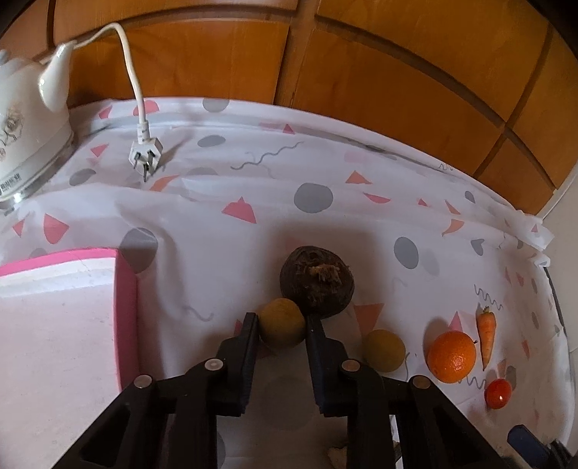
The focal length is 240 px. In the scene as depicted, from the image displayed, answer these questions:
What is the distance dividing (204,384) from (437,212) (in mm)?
243

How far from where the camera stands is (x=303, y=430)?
0.09 meters

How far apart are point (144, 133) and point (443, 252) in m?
0.31

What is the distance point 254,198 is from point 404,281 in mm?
138

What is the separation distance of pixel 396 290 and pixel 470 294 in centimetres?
11.1

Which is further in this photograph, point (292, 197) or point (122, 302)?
point (292, 197)

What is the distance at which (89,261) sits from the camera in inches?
3.72

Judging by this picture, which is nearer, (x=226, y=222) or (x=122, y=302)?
(x=122, y=302)

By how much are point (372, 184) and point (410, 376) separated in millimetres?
193

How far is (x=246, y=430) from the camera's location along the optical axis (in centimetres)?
8.4

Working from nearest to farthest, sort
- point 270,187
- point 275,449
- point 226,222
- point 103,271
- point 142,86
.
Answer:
1. point 275,449
2. point 103,271
3. point 226,222
4. point 270,187
5. point 142,86

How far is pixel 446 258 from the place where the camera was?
0.21m

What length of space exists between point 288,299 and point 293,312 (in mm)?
19

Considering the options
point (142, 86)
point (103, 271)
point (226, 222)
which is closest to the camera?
point (103, 271)

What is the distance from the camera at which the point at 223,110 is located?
0.767 ft

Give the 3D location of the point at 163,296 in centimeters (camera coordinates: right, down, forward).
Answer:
(-7.0, 3.4, 11.5)

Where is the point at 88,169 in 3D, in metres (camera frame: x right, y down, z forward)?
(-0.200, -0.073, 0.168)

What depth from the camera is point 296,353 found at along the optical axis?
12.0 centimetres

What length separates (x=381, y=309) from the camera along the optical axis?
154mm

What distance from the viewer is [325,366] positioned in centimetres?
7.6

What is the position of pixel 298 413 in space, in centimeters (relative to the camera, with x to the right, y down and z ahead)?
(0.6, 9.3, 9.7)

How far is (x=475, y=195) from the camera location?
0.32m

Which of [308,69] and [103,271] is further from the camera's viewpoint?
[308,69]
